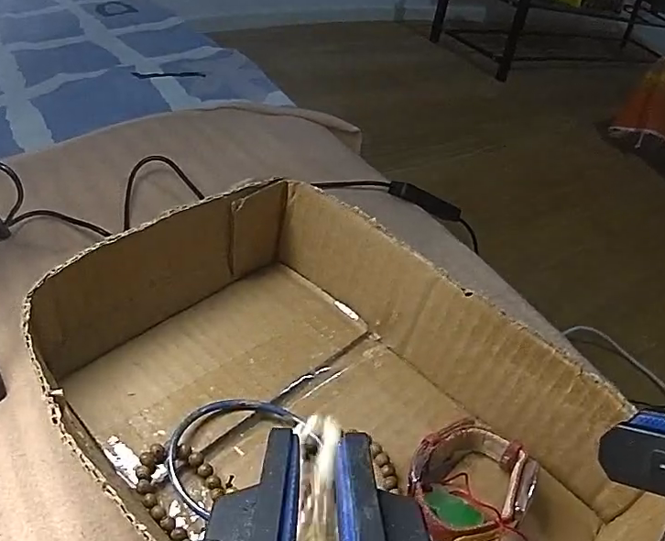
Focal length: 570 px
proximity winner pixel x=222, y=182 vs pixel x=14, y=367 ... pixel x=14, y=367
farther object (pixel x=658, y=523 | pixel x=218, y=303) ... pixel x=218, y=303
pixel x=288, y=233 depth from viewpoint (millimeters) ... 327
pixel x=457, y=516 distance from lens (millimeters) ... 222
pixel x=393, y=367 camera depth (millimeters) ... 295
